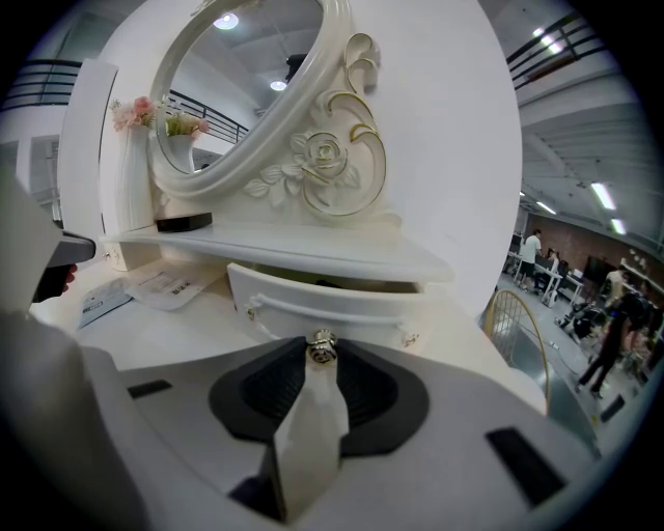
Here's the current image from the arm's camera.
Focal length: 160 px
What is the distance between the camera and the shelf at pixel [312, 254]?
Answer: 10.5 centimetres.
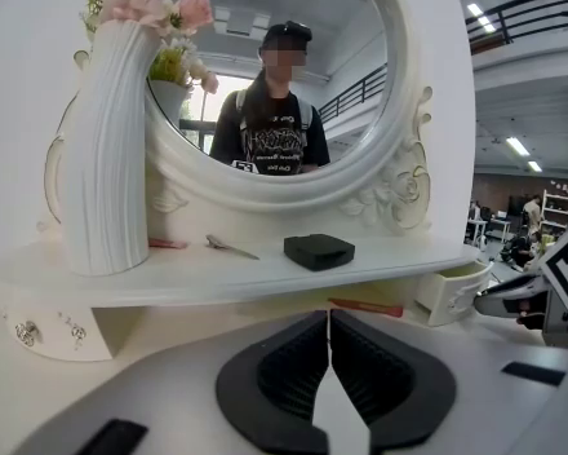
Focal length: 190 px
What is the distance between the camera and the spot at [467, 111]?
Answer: 36.5 centimetres.
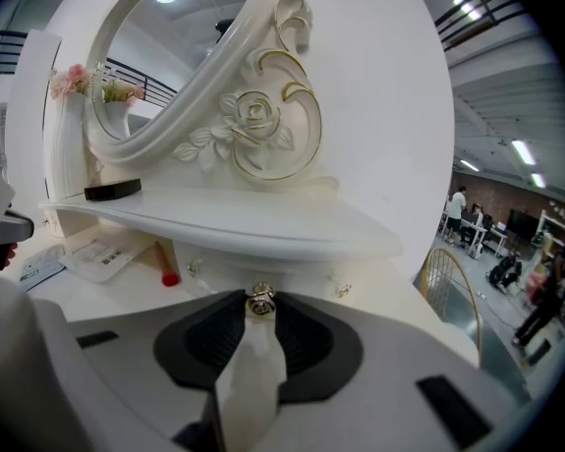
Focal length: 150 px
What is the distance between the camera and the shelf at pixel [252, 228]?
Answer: 8.3 centimetres.
